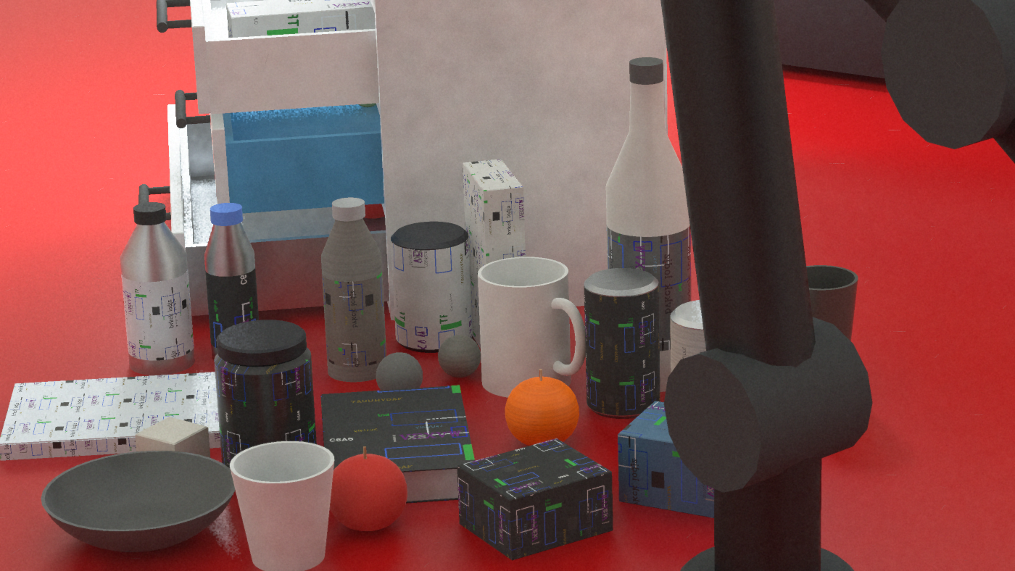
[request] So how far away from us is the can at <622, 342> in this picture?
[reply] 231 centimeters.
[request] Which object has the greater depth, the spot at <793, 414> or the bowl at <139, 499>?
[reply] The bowl at <139, 499>.
[request] Can you tell how far the spot at <207, 398> is from the camera?
[reply] 237 centimeters.
[request] Distance of the bottle at <156, 296> from the lens?
[reply] 245 centimeters.
